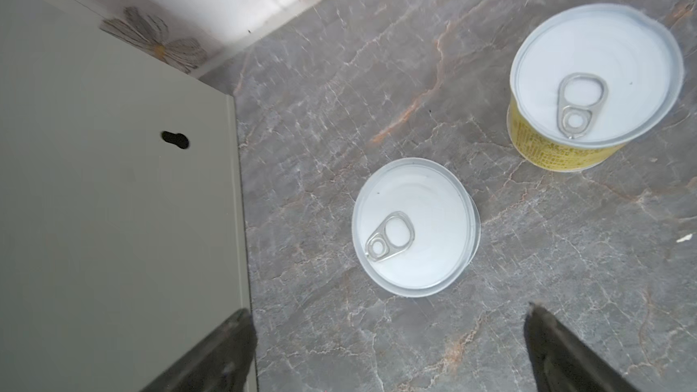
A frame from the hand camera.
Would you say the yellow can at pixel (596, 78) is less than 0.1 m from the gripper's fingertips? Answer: No.
